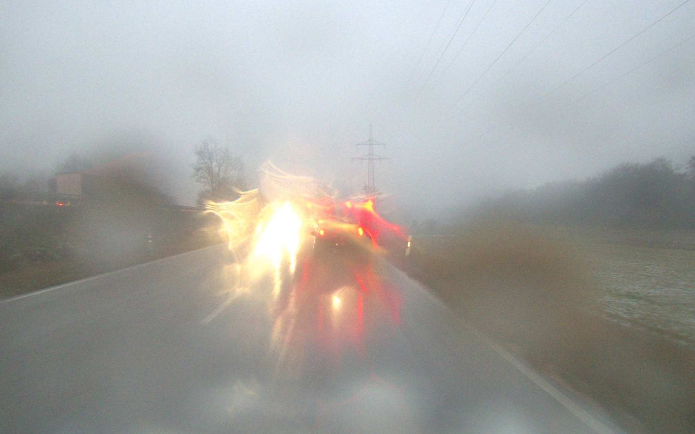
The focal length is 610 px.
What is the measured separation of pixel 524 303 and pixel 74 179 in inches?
2447

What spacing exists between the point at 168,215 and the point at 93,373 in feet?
56.4

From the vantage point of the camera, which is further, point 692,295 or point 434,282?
point 692,295

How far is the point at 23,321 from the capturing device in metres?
8.80

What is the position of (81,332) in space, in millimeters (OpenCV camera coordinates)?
(-3488, 1449, 8066)

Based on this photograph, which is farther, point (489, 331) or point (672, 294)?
point (672, 294)

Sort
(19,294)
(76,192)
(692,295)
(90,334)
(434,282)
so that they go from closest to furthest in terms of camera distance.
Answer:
(90,334)
(19,294)
(434,282)
(692,295)
(76,192)

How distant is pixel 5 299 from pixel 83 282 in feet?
9.20

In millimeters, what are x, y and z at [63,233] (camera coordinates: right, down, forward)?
(-17192, 936, 37255)

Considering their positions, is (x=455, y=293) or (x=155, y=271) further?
(x=155, y=271)

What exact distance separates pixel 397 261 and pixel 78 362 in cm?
1726

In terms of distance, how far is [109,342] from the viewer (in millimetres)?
7536

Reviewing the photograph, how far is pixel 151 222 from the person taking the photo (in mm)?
22348

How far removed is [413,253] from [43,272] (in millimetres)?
12565

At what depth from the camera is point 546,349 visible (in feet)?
23.4

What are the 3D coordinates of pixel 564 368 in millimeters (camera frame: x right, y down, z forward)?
(2315, 1548, 6547)

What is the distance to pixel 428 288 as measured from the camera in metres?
13.6

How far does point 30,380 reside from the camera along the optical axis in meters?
5.86

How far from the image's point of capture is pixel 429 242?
22990 millimetres

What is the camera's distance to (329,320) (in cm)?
1715

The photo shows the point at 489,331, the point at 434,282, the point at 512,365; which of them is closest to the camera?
the point at 512,365

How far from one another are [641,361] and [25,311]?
29.4 feet

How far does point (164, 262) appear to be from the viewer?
2240 cm
